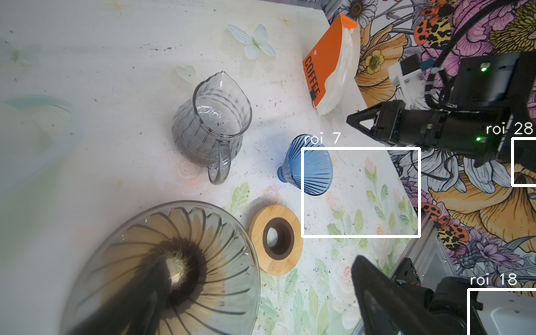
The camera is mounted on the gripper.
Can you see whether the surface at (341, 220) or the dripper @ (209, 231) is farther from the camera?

The surface at (341, 220)

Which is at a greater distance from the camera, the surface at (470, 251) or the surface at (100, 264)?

The surface at (470, 251)

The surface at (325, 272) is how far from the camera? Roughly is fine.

About 36 cm

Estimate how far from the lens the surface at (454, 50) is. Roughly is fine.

About 47 cm

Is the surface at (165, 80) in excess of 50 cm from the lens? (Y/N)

N

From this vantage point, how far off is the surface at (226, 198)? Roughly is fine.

About 31 cm

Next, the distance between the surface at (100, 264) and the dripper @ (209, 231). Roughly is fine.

About 6 cm

